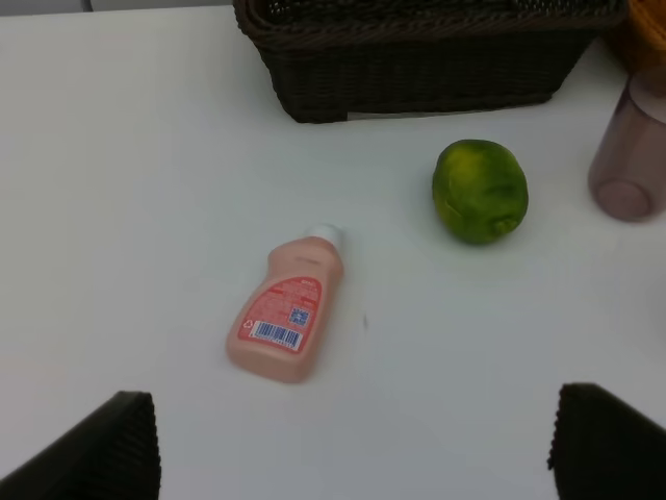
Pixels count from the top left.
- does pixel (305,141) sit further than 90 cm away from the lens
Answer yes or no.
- no
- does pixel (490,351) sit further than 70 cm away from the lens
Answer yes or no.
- no
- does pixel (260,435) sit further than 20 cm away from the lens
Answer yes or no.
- yes
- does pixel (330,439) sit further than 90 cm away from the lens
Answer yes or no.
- no
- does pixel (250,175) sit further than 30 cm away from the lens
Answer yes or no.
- yes
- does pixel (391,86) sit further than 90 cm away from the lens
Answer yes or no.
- no
